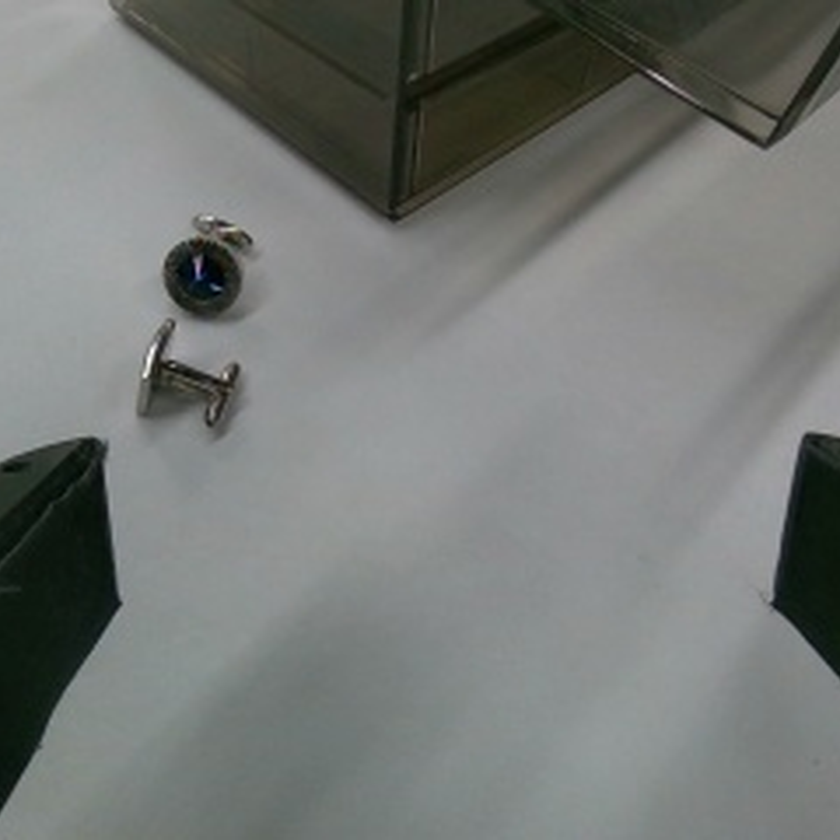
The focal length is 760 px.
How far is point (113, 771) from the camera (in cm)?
13.0
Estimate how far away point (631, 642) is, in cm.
14.6
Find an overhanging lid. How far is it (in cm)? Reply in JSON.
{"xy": [750, 57], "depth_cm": 11.4}
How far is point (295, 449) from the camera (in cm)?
16.4
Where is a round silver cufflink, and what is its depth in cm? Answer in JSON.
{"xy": [204, 271], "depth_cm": 17.4}
